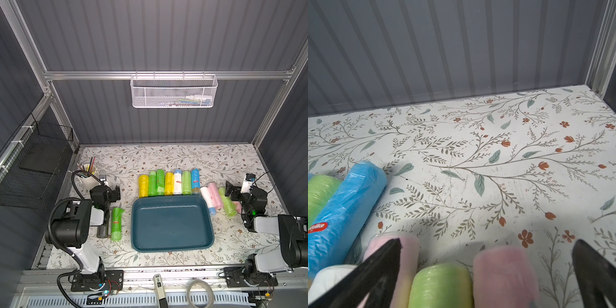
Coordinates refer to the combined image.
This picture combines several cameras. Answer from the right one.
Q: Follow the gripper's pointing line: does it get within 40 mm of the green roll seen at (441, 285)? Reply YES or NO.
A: NO
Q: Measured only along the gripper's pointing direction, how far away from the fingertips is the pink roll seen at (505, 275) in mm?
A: 15 mm
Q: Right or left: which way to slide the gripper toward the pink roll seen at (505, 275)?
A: Right
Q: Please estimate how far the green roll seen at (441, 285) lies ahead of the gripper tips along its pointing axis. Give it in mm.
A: 13 mm
